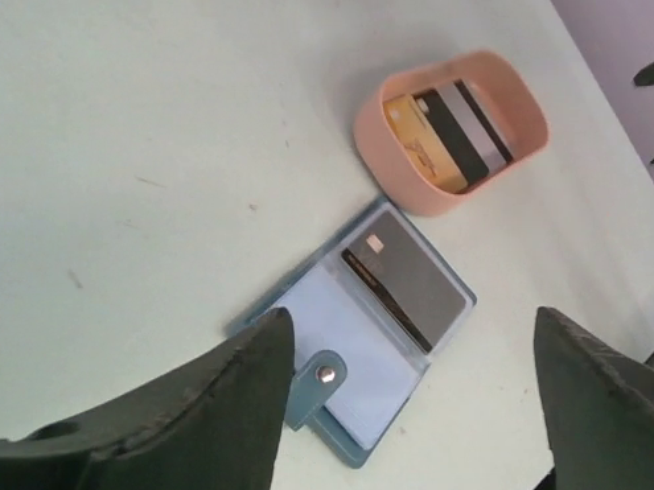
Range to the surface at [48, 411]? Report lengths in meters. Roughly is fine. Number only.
0.26
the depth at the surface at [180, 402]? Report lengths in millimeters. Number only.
90
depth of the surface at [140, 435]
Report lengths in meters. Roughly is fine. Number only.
0.08
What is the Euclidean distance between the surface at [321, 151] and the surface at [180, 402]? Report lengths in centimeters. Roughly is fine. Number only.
31
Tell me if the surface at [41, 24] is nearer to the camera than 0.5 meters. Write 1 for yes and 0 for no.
1
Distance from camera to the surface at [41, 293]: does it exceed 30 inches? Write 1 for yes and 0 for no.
0
